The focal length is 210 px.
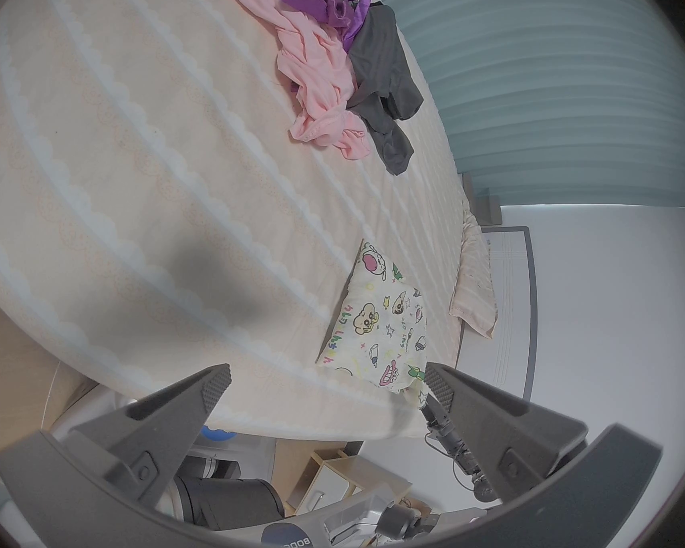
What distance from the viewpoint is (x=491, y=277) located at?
3.978ft

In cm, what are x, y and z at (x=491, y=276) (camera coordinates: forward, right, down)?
(121.5, 98.8, 2.3)

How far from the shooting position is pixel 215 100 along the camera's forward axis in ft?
0.455

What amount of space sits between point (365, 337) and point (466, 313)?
2.941 feet

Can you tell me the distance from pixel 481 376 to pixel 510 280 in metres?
0.629

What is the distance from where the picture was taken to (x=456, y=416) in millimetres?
70

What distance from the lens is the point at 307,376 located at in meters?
0.244

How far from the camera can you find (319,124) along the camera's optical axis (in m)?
0.203

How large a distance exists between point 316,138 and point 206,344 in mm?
253

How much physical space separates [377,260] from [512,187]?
186.1 centimetres

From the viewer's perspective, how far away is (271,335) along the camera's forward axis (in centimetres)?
20.5

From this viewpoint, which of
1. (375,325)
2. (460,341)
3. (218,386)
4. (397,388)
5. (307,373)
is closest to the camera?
(218,386)

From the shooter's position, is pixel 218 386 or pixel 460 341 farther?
pixel 460 341

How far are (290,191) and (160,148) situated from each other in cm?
13.6

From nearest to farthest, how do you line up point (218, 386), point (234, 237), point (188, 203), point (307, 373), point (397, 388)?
point (218, 386), point (188, 203), point (234, 237), point (307, 373), point (397, 388)

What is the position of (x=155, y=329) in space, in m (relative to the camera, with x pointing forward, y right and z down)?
(0.120, -0.142, 0.044)

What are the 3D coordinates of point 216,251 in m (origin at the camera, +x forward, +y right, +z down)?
(0.158, -0.108, -0.019)

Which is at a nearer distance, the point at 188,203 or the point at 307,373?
the point at 188,203

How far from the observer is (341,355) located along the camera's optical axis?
24.8 centimetres

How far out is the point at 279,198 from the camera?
20.7 centimetres

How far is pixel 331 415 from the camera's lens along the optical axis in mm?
286

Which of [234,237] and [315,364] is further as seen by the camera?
[315,364]

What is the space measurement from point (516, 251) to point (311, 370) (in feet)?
5.219
